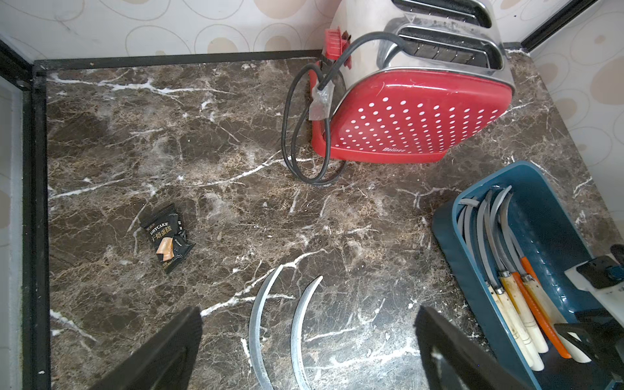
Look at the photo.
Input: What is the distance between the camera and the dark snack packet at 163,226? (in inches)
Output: 12.2 inches
